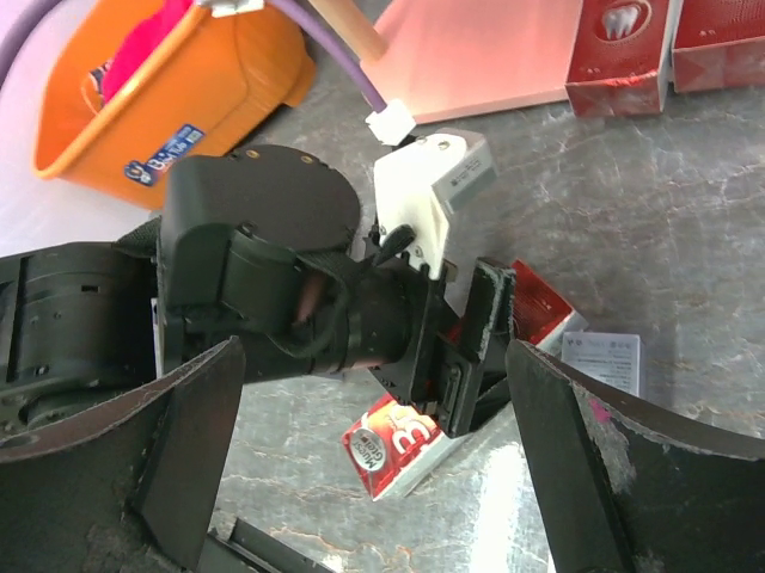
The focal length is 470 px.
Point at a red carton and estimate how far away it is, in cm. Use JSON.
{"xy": [619, 60], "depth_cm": 29.3}
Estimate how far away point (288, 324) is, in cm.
19.5
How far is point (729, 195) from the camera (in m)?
0.30
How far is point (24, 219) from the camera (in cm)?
67.3
